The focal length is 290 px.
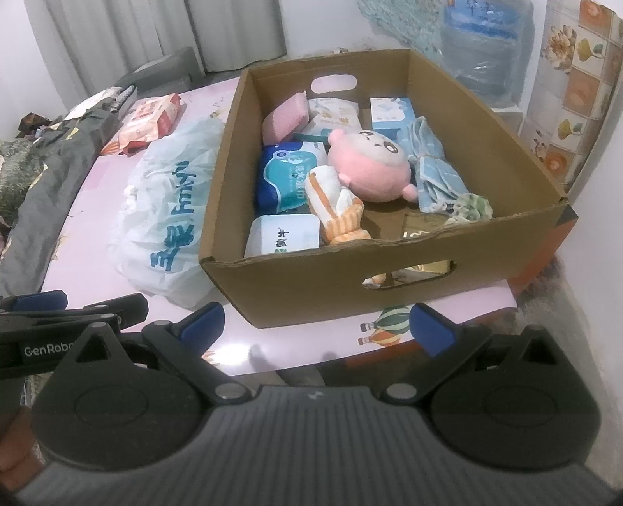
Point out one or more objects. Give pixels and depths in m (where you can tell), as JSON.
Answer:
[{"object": "pink sponge", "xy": [284, 120], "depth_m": 0.393}, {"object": "orange striped cloth", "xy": [338, 210], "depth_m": 0.259}, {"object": "tiled wall", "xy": [572, 90]}, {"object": "blue cloth", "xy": [432, 167], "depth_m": 0.296}, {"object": "cardboard box", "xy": [389, 272]}, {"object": "pink plush doll", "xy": [370, 167], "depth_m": 0.282}]

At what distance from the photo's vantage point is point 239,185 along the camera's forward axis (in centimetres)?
26.6

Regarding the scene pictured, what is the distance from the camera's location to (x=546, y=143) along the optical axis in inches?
18.56

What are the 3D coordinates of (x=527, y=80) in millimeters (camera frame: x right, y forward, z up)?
(622, 602, 474)

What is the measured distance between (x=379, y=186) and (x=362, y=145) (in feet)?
0.15

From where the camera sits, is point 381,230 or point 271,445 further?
point 381,230

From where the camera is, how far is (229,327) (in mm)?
274

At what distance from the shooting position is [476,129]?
0.27 metres

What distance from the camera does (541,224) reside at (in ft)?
0.58

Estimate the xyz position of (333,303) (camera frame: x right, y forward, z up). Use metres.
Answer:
(0.012, 0.228, -0.050)

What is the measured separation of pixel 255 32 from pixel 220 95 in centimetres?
188.5

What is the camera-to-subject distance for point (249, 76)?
39.8cm

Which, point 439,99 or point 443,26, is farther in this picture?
point 443,26

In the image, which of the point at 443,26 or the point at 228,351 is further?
the point at 443,26

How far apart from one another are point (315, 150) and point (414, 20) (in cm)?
129.9

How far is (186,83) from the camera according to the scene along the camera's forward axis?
63.23 inches

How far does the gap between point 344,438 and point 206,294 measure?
27.1 cm

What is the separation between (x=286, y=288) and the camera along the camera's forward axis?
197 millimetres
